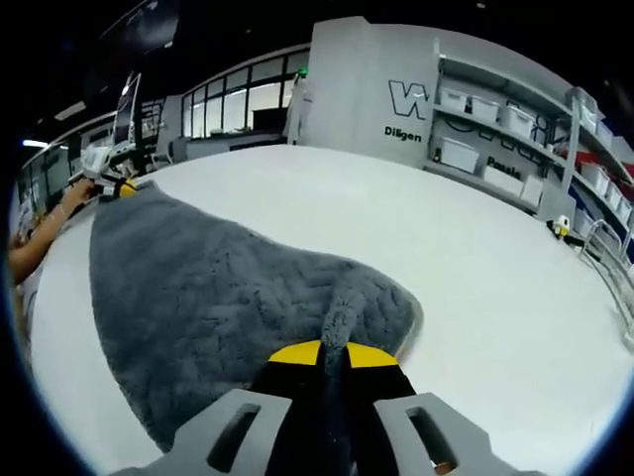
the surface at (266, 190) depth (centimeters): 36.2
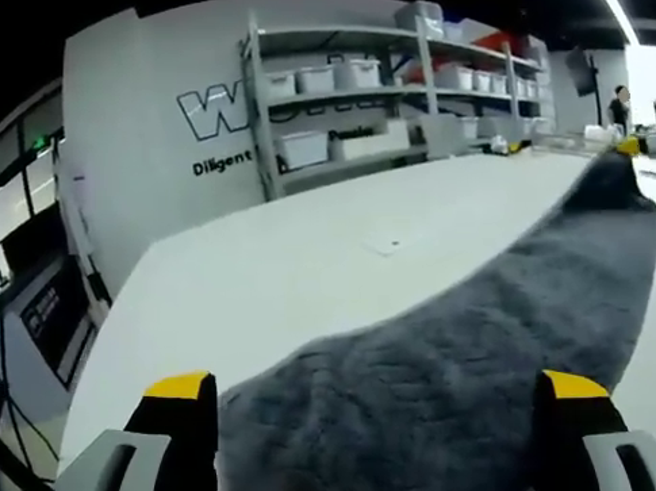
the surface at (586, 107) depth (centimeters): 319.4
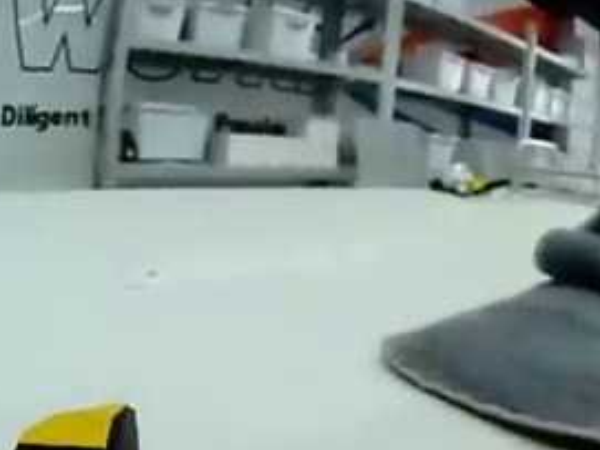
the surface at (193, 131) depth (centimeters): 235.2
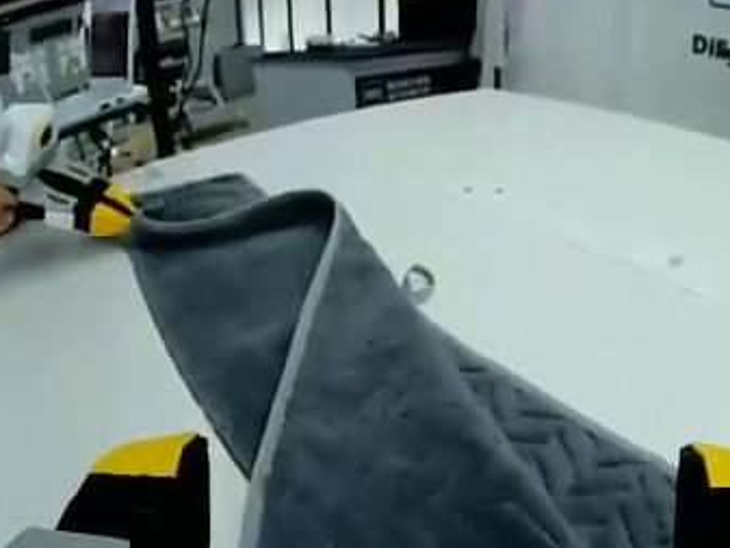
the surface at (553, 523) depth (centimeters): 15.1
